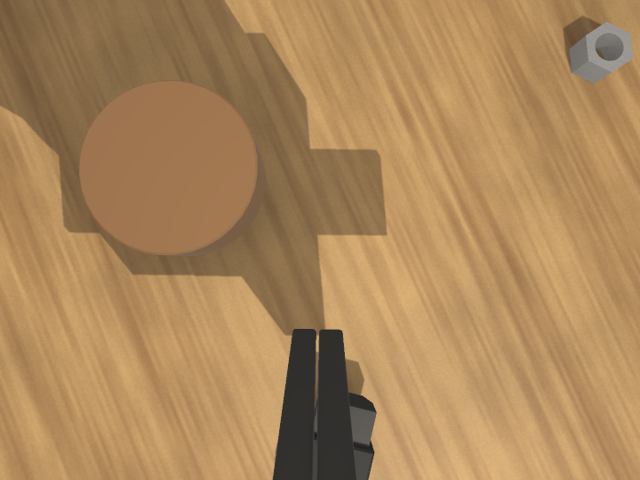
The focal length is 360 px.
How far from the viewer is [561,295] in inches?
5.15

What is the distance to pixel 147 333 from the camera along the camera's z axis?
128 millimetres

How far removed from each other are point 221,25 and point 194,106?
1.75 inches

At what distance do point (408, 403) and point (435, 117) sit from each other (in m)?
0.104

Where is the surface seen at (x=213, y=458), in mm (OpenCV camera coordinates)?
(-37, 76, 126)

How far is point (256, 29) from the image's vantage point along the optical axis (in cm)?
13.5

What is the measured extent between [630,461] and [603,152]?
111mm

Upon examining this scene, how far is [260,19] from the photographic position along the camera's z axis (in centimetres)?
13.5

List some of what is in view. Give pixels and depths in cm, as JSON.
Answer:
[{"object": "cylinder", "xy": [172, 170], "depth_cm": 11.1}, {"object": "nut", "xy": [609, 48], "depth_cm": 13.3}]

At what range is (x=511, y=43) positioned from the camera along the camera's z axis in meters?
0.136

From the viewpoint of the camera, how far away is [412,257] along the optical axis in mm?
131

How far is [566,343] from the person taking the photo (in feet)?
0.426

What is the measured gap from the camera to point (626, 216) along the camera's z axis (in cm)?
13.3

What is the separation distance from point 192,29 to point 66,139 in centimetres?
6.1

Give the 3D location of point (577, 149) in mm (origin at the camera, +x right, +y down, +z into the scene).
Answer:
(96, -34, 134)
